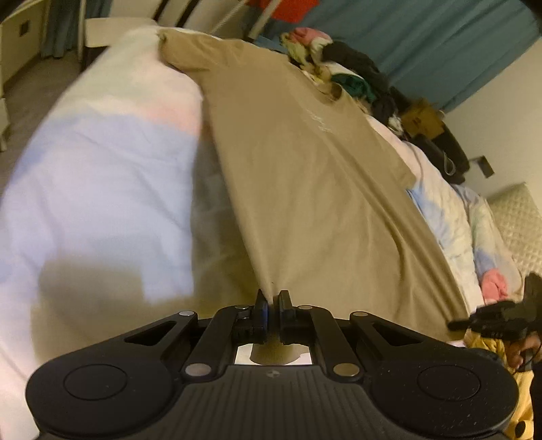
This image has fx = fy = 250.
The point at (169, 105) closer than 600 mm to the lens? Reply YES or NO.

YES

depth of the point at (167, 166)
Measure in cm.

27

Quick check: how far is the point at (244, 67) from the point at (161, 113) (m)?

0.22

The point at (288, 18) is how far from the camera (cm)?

85

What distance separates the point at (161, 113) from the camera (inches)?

12

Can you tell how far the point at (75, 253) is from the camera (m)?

0.18

